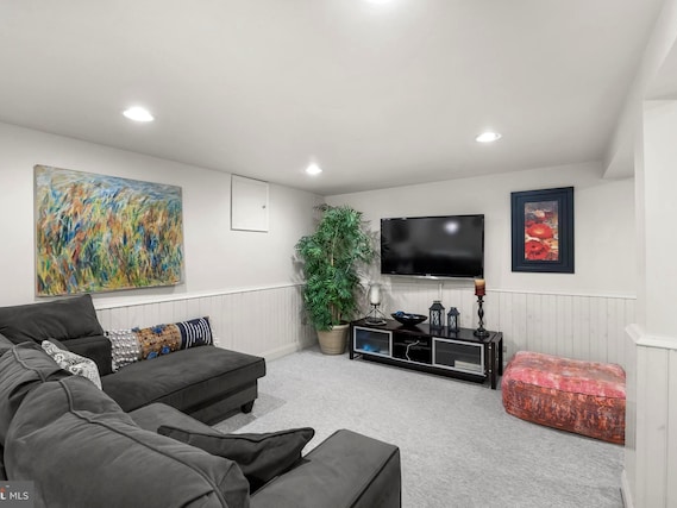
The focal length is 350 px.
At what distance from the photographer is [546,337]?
374 cm

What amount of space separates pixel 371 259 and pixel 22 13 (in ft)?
13.4

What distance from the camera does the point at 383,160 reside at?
3.42 metres

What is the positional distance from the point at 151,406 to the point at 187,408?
52cm

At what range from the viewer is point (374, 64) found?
1.69 metres

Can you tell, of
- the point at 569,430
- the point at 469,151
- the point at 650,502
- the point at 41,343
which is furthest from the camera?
the point at 469,151

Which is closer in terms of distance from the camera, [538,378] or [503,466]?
[503,466]

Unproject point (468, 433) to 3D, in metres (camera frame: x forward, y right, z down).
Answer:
(2.63, 0.97, 1.35)

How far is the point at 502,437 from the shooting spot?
102 inches

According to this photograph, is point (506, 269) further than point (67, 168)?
Yes

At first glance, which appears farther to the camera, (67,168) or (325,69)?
(67,168)

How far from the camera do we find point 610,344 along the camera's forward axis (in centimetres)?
343

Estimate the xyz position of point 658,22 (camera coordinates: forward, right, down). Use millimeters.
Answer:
(1353, 1223, -887)

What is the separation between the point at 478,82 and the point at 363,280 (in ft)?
11.3

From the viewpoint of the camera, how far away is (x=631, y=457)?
70.4 inches

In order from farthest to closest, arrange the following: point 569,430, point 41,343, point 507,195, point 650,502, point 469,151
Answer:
point 507,195, point 469,151, point 569,430, point 41,343, point 650,502

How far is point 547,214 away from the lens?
3729 millimetres

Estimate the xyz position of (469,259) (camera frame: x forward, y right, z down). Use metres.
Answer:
(4.07, 1.52, 0.07)

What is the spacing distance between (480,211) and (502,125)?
1.76m

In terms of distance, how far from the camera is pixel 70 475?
0.71 m

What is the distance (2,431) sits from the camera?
991 millimetres

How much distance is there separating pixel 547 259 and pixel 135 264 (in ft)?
13.5

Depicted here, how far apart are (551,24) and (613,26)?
25 centimetres
